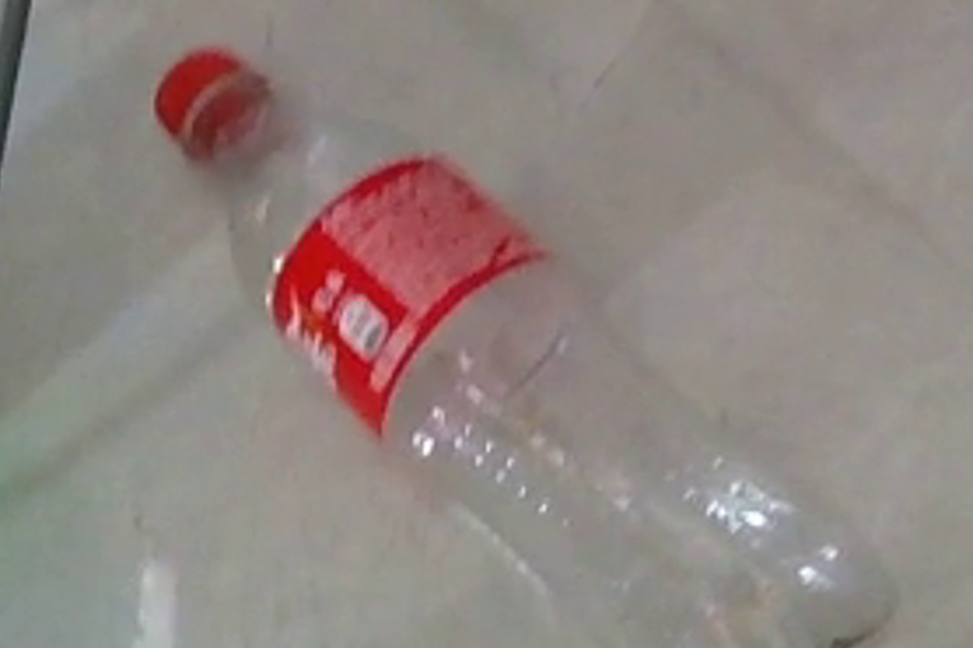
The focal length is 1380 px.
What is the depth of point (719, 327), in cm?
38.0
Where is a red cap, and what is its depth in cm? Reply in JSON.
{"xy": [208, 103], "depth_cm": 38.3}
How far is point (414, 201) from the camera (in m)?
0.337
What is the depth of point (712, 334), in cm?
37.9
